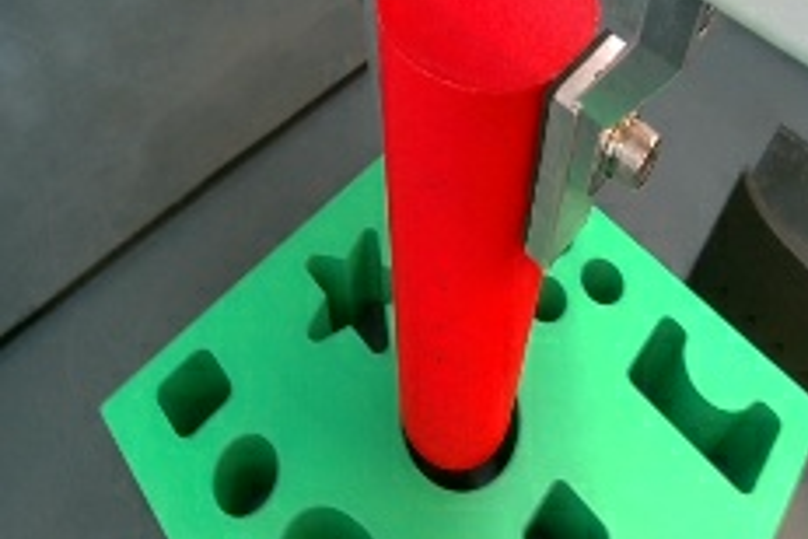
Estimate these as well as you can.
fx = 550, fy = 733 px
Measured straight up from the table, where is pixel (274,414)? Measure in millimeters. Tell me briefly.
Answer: It's 50 millimetres up.
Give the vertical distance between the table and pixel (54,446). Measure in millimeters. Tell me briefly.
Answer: It's 0 millimetres up.
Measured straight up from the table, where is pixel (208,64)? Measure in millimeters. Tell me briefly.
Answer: Its height is 41 millimetres.
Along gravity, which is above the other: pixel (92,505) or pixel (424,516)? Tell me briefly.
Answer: It's pixel (424,516).
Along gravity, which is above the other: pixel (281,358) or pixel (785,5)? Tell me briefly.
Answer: It's pixel (785,5).
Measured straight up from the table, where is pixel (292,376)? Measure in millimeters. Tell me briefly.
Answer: It's 50 millimetres up.
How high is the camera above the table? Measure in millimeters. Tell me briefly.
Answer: It's 266 millimetres up.
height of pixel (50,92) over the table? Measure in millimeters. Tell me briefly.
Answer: Its height is 62 millimetres.
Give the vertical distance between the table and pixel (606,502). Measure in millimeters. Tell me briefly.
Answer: It's 49 millimetres up.
